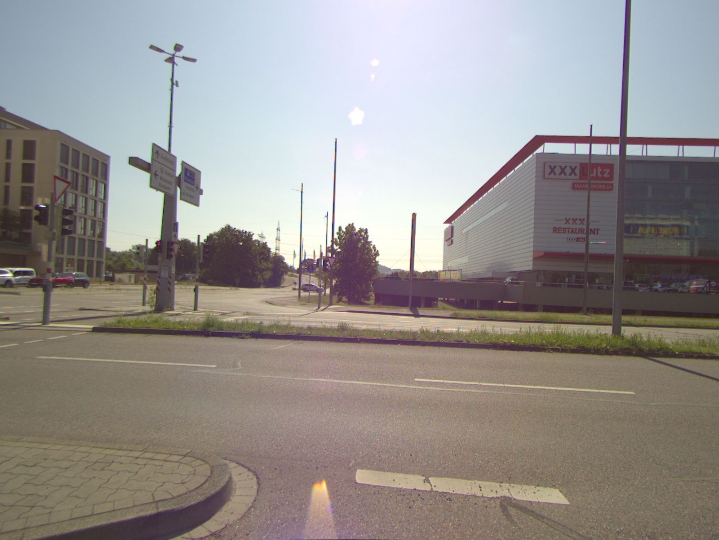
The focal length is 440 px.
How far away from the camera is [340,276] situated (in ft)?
150

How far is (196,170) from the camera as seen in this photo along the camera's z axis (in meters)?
22.2

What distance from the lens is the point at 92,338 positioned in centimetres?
932

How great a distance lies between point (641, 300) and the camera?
106ft

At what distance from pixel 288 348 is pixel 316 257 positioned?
20.9 m

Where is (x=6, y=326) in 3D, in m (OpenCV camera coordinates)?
(-8.86, 1.36, 10.88)

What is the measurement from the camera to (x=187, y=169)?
21121 mm

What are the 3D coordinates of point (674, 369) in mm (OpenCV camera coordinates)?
(5652, 1711, 8065)

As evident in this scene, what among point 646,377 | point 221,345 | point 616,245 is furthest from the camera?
point 616,245

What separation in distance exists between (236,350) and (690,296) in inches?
1396

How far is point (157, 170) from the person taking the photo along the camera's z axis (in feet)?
60.8

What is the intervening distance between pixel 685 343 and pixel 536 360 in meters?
4.73

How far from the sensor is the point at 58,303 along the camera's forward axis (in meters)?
21.3

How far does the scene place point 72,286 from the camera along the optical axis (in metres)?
37.0

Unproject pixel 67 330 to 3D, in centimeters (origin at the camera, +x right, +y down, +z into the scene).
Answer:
(-707, 140, 1053)

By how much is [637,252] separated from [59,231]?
87.7 metres

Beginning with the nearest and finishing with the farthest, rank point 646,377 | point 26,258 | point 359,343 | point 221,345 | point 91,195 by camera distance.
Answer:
point 646,377
point 221,345
point 359,343
point 26,258
point 91,195

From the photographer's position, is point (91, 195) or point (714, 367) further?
point (91, 195)

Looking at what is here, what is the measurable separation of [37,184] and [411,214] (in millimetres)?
67626

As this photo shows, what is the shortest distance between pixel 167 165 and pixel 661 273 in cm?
8344

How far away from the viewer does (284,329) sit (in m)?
10.6

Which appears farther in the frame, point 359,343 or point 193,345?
point 359,343

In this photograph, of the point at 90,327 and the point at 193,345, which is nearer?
the point at 193,345
